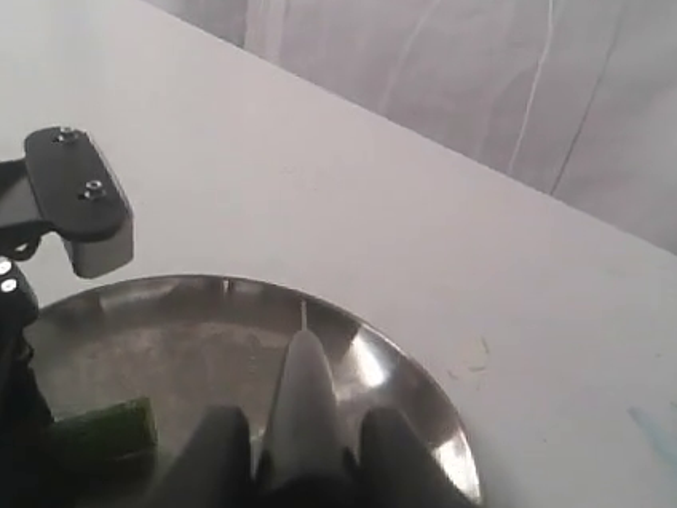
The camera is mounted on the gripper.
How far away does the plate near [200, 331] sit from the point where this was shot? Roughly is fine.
Around 44cm.
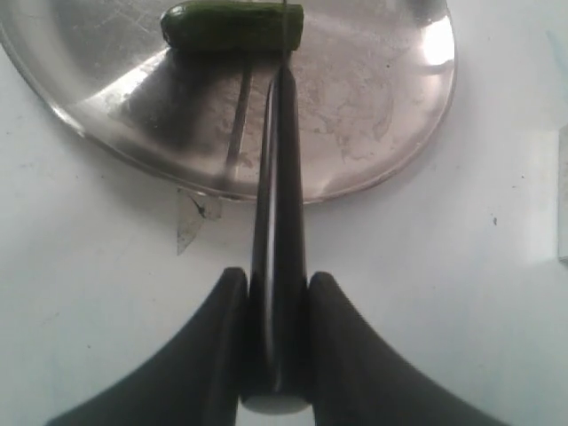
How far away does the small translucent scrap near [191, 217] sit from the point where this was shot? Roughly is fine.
Around 20cm.
